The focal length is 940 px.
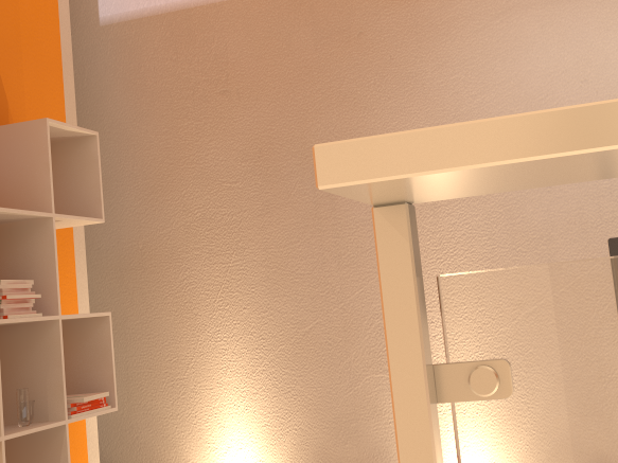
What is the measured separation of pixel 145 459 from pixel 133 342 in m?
0.60

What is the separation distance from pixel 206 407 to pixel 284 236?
0.95 meters

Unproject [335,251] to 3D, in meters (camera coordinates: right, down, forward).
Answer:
(0.13, 0.10, 4.63)

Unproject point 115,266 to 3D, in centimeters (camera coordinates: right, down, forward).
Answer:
(-103, 18, 501)

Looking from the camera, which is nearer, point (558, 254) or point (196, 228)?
point (558, 254)

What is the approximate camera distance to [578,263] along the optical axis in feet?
2.40

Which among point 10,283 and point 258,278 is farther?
point 258,278

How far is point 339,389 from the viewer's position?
4.59 m

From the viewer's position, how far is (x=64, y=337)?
162 inches

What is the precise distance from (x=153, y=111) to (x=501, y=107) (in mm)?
1833

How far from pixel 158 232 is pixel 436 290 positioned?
1492mm

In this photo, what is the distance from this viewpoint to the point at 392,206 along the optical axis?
74cm

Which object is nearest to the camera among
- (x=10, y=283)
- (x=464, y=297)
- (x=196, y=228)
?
(x=464, y=297)

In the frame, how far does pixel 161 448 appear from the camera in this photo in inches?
192

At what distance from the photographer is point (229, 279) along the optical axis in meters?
4.80

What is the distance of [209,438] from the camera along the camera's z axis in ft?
15.7

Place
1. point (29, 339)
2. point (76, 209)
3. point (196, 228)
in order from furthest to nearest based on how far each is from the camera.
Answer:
point (196, 228) → point (76, 209) → point (29, 339)

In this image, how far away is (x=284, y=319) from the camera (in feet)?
15.4

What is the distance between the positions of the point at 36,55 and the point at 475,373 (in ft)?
13.4

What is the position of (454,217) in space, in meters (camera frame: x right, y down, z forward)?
(0.69, -0.07, 4.45)

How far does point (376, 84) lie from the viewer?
4603 mm

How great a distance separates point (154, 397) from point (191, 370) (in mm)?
254

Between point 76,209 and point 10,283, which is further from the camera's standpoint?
point 76,209
